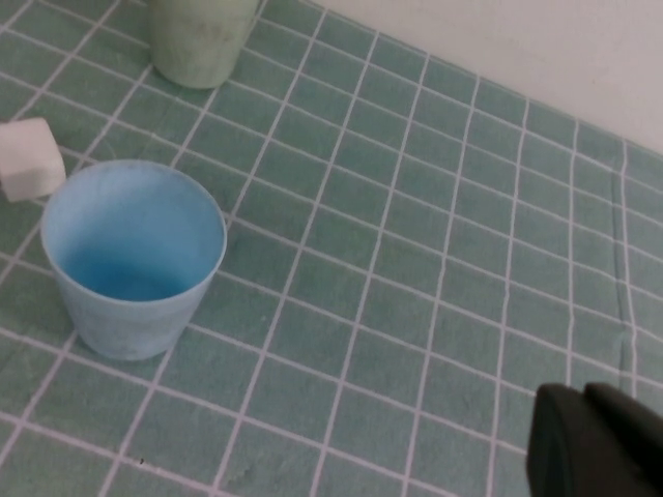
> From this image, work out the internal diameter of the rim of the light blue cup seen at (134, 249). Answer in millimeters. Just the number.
74
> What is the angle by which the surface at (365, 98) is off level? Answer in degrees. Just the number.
0
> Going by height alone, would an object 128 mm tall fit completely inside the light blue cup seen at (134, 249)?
no
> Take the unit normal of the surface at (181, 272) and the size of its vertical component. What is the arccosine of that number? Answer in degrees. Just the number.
85
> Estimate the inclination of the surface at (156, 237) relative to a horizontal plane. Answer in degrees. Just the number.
81
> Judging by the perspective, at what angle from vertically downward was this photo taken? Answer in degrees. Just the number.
39
